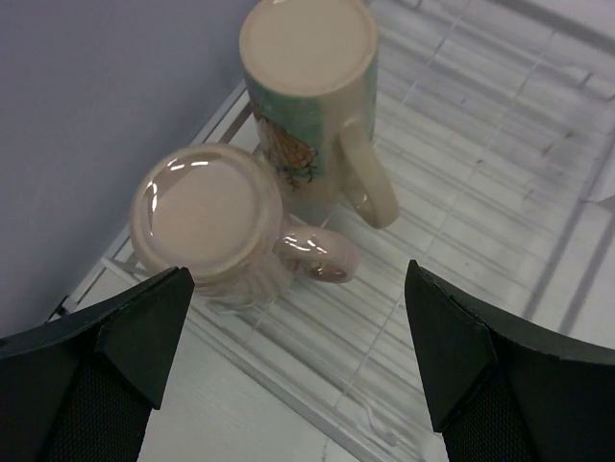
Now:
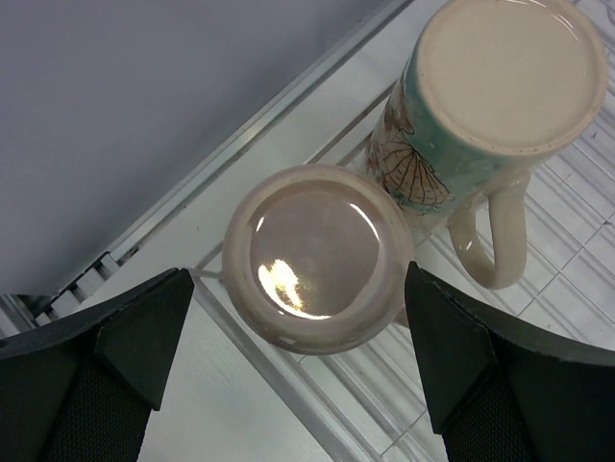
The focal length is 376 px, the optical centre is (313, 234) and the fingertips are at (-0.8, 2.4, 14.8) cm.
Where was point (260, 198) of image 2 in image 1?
[147, 182]
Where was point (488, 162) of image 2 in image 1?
[306, 105]
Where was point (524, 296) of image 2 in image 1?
[425, 235]
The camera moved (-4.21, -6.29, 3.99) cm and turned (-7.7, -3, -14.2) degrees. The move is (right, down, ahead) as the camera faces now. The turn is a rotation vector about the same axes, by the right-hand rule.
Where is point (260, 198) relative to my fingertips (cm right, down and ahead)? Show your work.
Match in image 1: (147, 182)
Lens distortion: small
Corrected for the turn = (147, 182) rotated by (7.7, 3, 14.2) degrees = (189, 94)
Disparity in y = 94 - 198 = -104 px
Pixels from centre = 94 - 234 = -140 px
Depth = (focal length * move down - pixels from centre * move ahead) / disparity = (376 * (-6.29) - (-140) * 3.99) / (-104) = (-2365.04 - (-558.6)) / (-104) = -1806.44 / (-104) = 17.4 cm
Right of the camera = (x - centre x) * depth / focal length = (260 - 313) * 17.4 / 376 = -2.5 cm
Down from the camera = (y - centre y) * depth / focal length = (198 - 234) * 17.4 / 376 = -1.7 cm
Offset = (right, down, depth) - fingertips = (-2.5, -1.7, 17.4) - (-0.8, 2.4, 14.8) = (-1.7, -4.1, 2.6) cm
Is that point where the fingertips would close? no
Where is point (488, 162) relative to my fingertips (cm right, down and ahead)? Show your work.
Match in image 1: (306, 105)
Lens distortion: small
Corrected for the turn = (306, 105) rotated by (7.7, 3, 14.2) degrees = (366, 50)
Disparity in x = 366 - 488 = -122 px
Pixels from centre = 366 - 313 = 53 px
Depth = (focal length * move right - pixels from centre * move ahead) / disparity = (376 * (-4.21) - 53 * 3.99) / (-122) = (-1582.96 - 211.47) / (-122) = -1794.43 / (-122) = 14.7 cm
Right of the camera = (x - centre x) * depth / focal length = (488 - 313) * 14.7 / 376 = 6.8 cm
Down from the camera = (y - centre y) * depth / focal length = (162 - 234) * 14.7 / 376 = -2.8 cm
Offset = (right, down, depth) - fingertips = (6.8, -2.8, 14.7) - (-0.8, 2.4, 14.8) = (7.6, -5.2, -0.1) cm
Is that point where the fingertips would close? no
